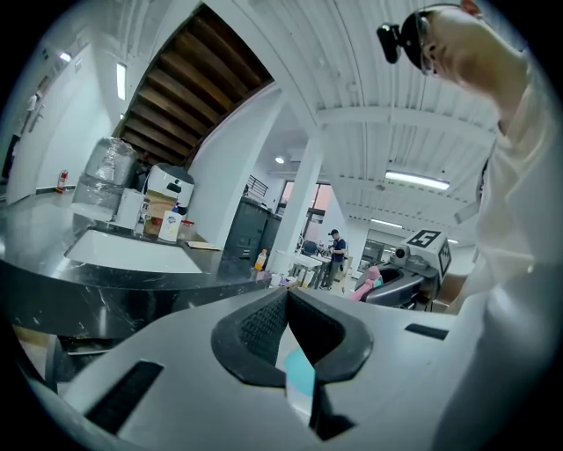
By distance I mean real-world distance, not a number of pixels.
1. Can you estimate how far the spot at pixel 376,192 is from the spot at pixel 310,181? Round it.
256 cm
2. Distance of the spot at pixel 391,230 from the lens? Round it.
424 cm
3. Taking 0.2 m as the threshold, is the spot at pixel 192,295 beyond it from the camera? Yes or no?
Yes
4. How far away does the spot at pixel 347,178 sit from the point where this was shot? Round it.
302 cm
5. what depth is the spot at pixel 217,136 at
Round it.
173 cm
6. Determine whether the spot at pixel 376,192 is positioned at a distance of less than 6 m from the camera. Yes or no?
Yes
